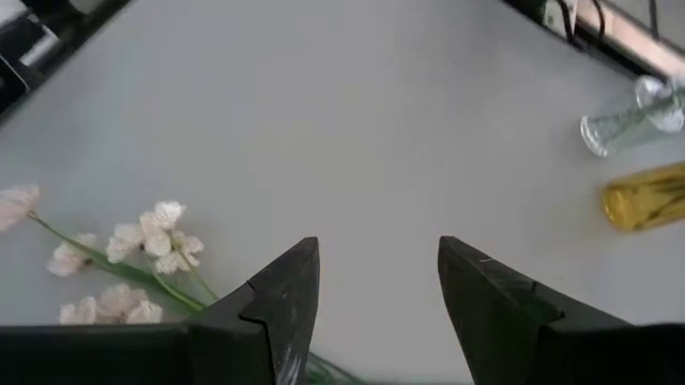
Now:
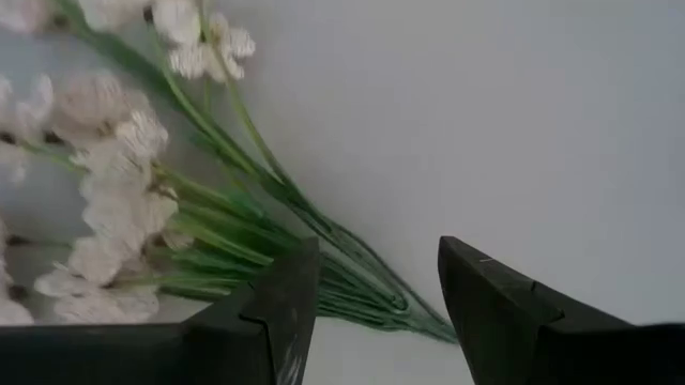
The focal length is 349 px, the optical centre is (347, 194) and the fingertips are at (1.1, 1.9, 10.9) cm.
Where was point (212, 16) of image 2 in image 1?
[176, 235]
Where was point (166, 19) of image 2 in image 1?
[152, 246]
